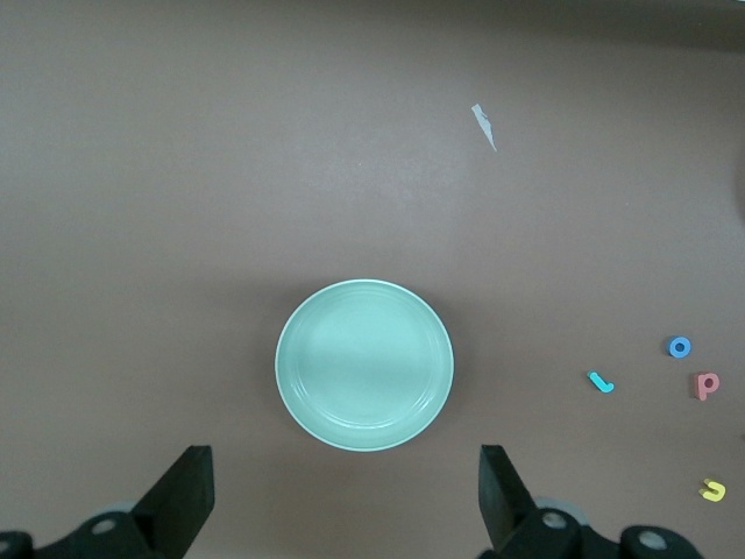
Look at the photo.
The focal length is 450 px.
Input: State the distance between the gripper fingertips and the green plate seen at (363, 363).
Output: 0.36 metres, roughly.
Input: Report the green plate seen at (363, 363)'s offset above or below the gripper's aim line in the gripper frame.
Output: Move 0.06 metres down.
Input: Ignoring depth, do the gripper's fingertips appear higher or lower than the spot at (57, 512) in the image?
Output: In the image, the gripper's fingertips appear higher than the spot at (57, 512).
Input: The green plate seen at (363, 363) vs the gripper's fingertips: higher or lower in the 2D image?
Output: The green plate seen at (363, 363) is higher in the 2D image.
